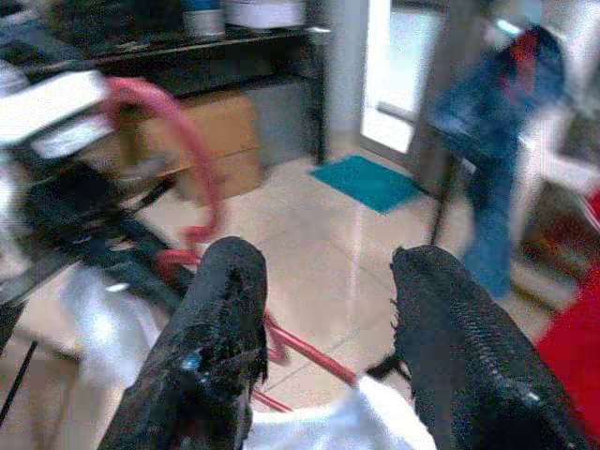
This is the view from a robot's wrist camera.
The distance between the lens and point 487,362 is 6.0 centimeters.
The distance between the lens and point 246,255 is 8.7 centimeters.
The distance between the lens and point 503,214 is 55.4 centimeters.
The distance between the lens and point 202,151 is 15.1 centimeters.
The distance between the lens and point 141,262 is 19.2 centimeters.
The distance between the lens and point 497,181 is 54.4 centimeters.
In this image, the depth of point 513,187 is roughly 54.3 centimeters.
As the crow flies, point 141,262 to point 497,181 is 51.2 centimeters.
